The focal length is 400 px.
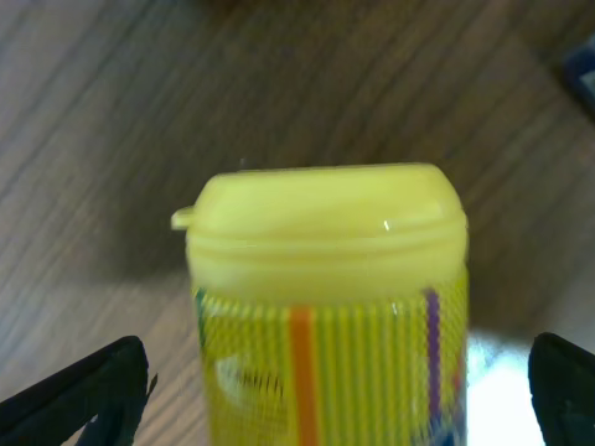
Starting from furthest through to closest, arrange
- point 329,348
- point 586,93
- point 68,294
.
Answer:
point 68,294
point 586,93
point 329,348

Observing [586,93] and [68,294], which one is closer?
[586,93]

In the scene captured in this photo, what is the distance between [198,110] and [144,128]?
0.02m

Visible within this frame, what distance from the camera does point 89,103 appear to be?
130 millimetres

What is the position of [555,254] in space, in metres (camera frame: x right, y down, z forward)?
(0.069, 0.008, 0.102)

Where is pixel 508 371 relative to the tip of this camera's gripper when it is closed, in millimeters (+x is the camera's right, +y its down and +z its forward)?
(52, 8, 14)

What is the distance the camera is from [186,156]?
0.12m

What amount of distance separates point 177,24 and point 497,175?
100 mm

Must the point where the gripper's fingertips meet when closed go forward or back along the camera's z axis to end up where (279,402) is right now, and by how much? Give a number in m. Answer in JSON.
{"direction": "back", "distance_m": 0.030}

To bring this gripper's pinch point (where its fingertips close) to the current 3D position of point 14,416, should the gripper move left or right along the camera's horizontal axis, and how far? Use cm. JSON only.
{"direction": "left", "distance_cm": 5.0}

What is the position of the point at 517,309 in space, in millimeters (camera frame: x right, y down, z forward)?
(61, 24, 106)

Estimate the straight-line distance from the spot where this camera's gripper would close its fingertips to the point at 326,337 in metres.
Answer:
0.04

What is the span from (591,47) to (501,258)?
54 mm

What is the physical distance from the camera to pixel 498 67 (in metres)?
0.10

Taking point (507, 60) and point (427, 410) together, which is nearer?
point (427, 410)

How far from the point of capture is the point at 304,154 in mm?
115

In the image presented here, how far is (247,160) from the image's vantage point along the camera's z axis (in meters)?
0.12

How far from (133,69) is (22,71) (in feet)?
0.13

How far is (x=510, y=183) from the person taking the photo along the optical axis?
0.336ft

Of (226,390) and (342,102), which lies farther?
(342,102)

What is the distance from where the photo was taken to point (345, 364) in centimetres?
6.3

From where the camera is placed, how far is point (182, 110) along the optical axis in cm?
12.3

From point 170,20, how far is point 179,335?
96mm

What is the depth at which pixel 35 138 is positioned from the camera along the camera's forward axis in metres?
0.14

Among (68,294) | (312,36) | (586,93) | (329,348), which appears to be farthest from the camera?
(68,294)

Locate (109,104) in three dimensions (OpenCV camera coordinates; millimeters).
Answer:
(-57, -37, 128)

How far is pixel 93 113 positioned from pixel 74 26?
0.03m
